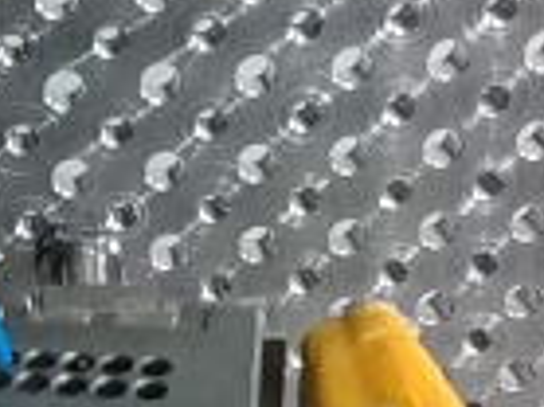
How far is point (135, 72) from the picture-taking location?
9.55 inches

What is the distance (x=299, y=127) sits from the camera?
25.5 cm

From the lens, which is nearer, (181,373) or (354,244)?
(181,373)

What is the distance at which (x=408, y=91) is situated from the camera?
0.257m

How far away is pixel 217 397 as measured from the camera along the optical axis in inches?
4.28

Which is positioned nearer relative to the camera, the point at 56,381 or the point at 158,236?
the point at 56,381

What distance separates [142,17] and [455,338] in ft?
0.357

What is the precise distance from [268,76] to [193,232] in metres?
0.039

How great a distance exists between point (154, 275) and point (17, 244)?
1.25 inches

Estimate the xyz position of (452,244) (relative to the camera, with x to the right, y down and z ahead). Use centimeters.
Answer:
(4.0, 0.9, 27.5)

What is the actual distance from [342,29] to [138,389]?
0.150 meters

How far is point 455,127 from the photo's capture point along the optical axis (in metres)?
0.262

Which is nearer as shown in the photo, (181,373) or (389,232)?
(181,373)

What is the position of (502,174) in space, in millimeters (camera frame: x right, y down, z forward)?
(50, -7, 270)

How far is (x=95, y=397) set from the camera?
0.355 feet

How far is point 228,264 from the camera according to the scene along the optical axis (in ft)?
0.875

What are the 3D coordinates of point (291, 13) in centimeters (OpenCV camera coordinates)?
(0.4, -3.9, 24.4)

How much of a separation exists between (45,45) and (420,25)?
0.256 ft

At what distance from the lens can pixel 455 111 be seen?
261mm

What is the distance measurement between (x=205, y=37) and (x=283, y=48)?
17mm

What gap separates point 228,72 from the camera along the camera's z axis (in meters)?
0.247
